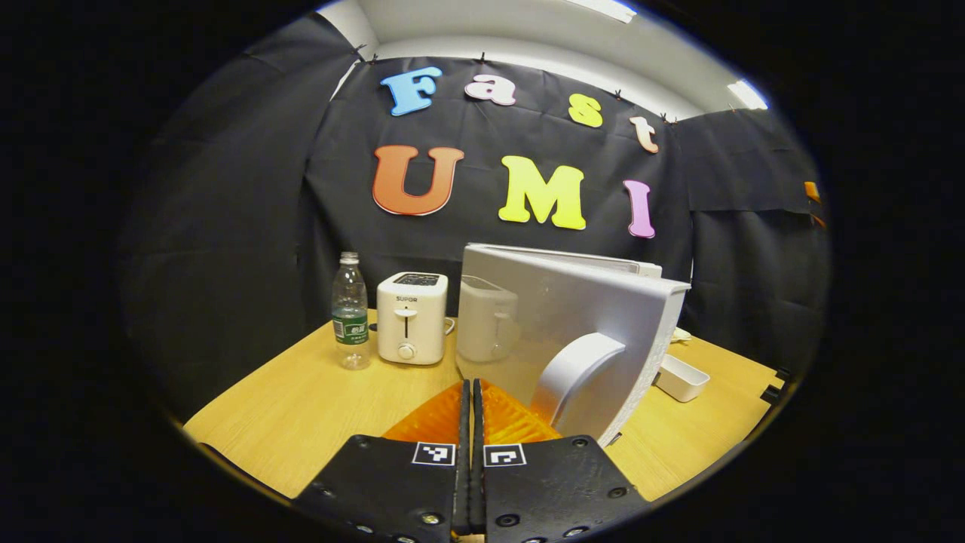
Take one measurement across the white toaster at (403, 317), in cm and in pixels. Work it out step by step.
Real size ≈ 11.2 cm
Edge pixels: (377, 316), (444, 320)
Apparent size = √((444 − 377)² + (320 − 316)²) = 67 px
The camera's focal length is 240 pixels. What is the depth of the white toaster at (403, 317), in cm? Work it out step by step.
Distance from the camera = focal length × real size ÷ apparent size = 240 × 11.2 ÷ 67 = 40.1 cm
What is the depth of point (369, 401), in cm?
25.7
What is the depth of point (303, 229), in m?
0.627
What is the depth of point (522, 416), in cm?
9.6
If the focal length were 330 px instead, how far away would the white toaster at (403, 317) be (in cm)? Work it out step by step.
Distance from the camera = focal length × real size ÷ apparent size = 330 × 11.2 ÷ 67 = 55.2 cm
